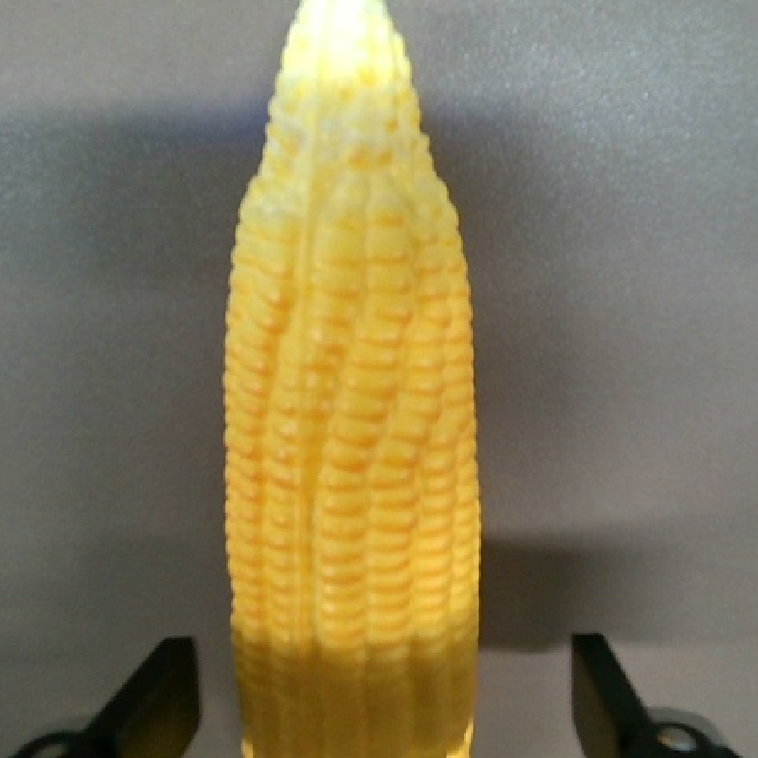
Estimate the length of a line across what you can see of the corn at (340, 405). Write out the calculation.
True size ~ 4.4 cm
Edge pixels: (225, 407), (475, 403)
Size in the image = sqrt((475 - 225)**2 + (407 - 403)**2) = 250 px
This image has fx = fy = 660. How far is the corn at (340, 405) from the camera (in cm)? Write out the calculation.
Distance = focal length * true size / size in the image = 660 * 4.4 / 250 = 11.6 cm
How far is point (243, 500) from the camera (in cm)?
11.6
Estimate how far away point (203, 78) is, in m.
0.119
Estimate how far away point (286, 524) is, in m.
0.112
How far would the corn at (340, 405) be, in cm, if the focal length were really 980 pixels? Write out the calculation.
Distance = focal length * true size / size in the image = 980 * 4.4 / 250 = 17.2 cm
